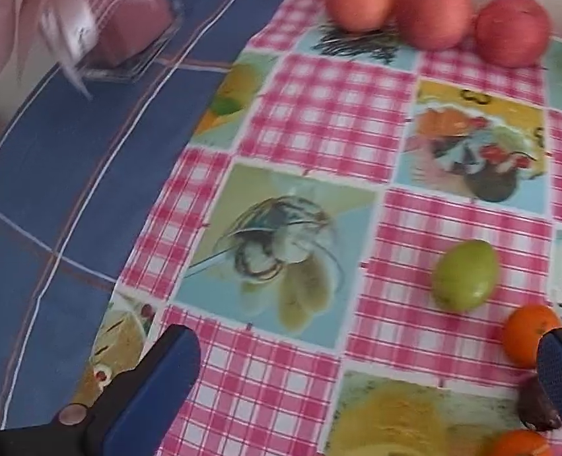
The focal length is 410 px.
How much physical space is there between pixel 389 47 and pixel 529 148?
0.166 metres

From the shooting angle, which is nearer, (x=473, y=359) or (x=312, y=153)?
(x=473, y=359)

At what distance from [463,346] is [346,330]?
7.3 cm

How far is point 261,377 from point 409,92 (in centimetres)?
24.8

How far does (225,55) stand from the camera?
1.248ft

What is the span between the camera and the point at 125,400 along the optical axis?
0.080 meters

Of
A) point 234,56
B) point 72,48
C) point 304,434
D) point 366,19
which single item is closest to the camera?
point 304,434

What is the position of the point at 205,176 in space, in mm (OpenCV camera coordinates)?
(-60, -39, 310)

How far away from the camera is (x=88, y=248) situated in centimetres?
30.0

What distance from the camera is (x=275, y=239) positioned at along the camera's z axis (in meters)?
0.275

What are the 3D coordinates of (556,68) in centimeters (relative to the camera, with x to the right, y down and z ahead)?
(26.7, -16.1, 31.1)

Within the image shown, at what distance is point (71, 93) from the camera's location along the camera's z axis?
403 mm

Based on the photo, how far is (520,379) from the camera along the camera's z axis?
0.201m

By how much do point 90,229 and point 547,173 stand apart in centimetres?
36.2

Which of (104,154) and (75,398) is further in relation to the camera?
(104,154)

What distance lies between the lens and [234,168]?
1.008 feet

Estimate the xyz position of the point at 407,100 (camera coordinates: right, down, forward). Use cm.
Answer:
(10.0, -10.4, 30.5)

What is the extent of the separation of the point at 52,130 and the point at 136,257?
8.18 inches

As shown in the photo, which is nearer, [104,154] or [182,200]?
[182,200]

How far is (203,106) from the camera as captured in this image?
347 millimetres

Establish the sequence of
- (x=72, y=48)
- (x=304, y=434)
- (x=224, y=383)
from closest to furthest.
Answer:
(x=304, y=434) → (x=224, y=383) → (x=72, y=48)

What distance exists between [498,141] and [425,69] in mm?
101

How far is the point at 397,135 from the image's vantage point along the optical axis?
291 mm
